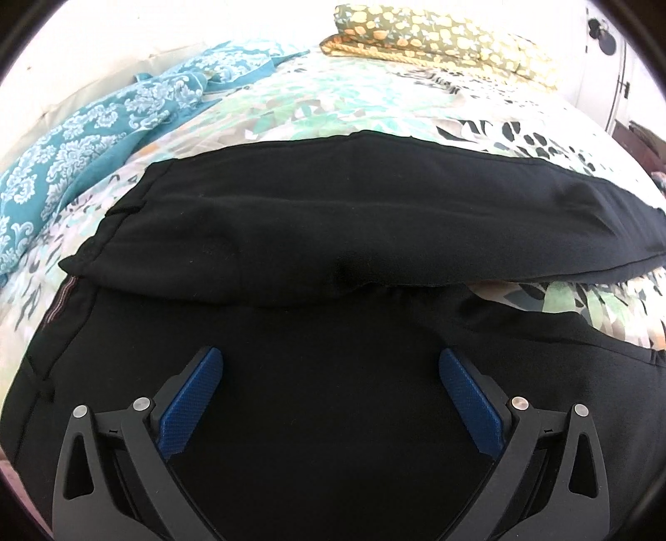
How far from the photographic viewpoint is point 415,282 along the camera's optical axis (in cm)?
9.6

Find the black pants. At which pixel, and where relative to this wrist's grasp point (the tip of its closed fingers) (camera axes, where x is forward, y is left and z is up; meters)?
(333, 232), offset (-0.035, -0.002, 0.051)

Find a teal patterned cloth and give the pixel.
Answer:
(104, 129)

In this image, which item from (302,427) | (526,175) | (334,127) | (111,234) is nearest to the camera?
(302,427)

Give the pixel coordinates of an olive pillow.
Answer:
(437, 37)

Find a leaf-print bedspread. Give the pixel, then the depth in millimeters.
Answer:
[316,112], 304 millimeters

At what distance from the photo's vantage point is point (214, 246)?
0.356 ft

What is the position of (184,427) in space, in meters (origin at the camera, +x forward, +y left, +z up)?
(0.062, 0.047, -0.049)

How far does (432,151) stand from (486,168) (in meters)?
0.055

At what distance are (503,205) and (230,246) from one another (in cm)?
19.4

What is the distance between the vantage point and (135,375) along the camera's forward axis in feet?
0.279

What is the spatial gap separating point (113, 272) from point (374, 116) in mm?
330

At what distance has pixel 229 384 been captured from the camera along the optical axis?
88 mm

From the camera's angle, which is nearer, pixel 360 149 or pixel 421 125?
pixel 360 149

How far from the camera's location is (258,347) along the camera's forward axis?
0.094m

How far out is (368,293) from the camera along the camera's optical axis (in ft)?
0.341

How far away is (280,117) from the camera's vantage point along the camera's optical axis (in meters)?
0.302

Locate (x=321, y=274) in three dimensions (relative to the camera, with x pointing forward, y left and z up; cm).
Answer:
(9.6, 0.3, 0.1)

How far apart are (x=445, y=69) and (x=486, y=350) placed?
3.355ft

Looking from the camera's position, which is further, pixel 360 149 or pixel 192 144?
pixel 192 144

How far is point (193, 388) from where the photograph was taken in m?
0.073
